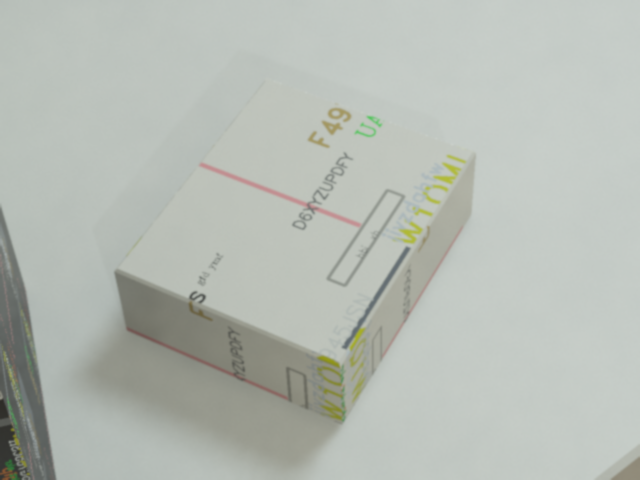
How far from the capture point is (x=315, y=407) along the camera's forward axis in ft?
1.281

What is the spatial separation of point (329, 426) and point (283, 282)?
4.0 cm

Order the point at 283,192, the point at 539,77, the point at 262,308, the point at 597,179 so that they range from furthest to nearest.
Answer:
the point at 539,77 → the point at 597,179 → the point at 283,192 → the point at 262,308

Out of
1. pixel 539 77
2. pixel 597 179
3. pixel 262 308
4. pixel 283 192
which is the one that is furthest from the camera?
pixel 539 77

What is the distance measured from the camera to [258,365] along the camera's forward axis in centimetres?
38.9

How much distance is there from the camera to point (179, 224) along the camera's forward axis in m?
0.400

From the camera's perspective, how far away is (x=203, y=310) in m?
0.383

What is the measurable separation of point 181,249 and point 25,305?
48mm

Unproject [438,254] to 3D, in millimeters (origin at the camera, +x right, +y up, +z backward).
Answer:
(34, -4, -417)

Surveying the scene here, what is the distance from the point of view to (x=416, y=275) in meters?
0.404

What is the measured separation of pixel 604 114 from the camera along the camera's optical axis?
46.2 centimetres

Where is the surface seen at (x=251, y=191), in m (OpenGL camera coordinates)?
(-0.019, 0.013, -0.407)

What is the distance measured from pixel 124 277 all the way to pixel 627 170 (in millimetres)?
159

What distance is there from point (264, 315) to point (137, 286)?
1.45 inches

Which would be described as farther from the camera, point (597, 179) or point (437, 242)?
point (597, 179)

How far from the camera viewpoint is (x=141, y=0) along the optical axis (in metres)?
0.503

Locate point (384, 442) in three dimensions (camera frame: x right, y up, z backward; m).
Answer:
(0.017, -0.053, -0.387)

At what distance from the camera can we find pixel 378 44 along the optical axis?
1.593 ft

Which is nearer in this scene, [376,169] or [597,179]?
[376,169]

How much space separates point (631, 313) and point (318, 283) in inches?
3.61

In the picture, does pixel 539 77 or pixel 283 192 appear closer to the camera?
pixel 283 192

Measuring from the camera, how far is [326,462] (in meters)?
0.383

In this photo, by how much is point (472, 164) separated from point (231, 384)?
0.092 meters
